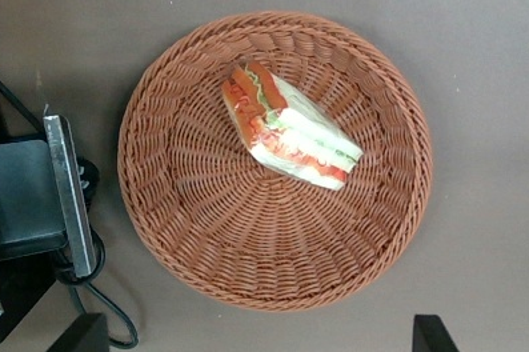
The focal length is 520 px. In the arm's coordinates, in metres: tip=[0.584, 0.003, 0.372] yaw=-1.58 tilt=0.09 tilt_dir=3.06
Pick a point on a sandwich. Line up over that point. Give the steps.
Sandwich: pixel (283, 128)
Where the gripper would land: (287, 144)
Offset right in the image: about -0.002 m
Offset up in the image: about 0.014 m
Image right, in the arm's axes = (cos(yaw), sin(yaw)) = (cos(-1.58), sin(-1.58)) = (-0.009, -1.000)
Image up, in the arm's axes = (-sin(yaw), cos(yaw)) = (1.000, -0.009)
Move = offset right * image right + offset up * image up = -0.002 * (-0.009, -1.000) + 0.014 * (1.000, -0.009) = (0.014, 0.002) m
New position = tip + move = (0.584, 0.003) + (0.014, 0.002) = (0.598, 0.005) m
Distance to move = sqrt(0.014^2 + 0.002^2) = 0.014 m
Lined up to begin with (within 0.02 m)? 0.014 < 0.02, so yes
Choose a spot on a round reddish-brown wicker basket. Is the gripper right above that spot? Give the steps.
Round reddish-brown wicker basket: pixel (260, 239)
Where the gripper would land: (287, 144)
Offset right in the image: about -0.034 m
Offset up in the image: about -0.128 m
Image right, in the arm's axes = (cos(yaw), sin(yaw)) = (cos(-1.58), sin(-1.58)) = (-0.009, -1.000)
Image up, in the arm's axes = (-sin(yaw), cos(yaw)) = (1.000, -0.009)
Move = offset right * image right + offset up * image up = -0.034 * (-0.009, -1.000) + (-0.128) * (1.000, -0.009) = (-0.128, 0.035) m
New position = tip + move = (0.584, 0.003) + (-0.128, 0.035) = (0.456, 0.038) m
Distance to move = sqrt((-0.128)^2 + 0.035^2) = 0.133 m
Lined up (within 0.02 m)? 0.133 >= 0.02, so no
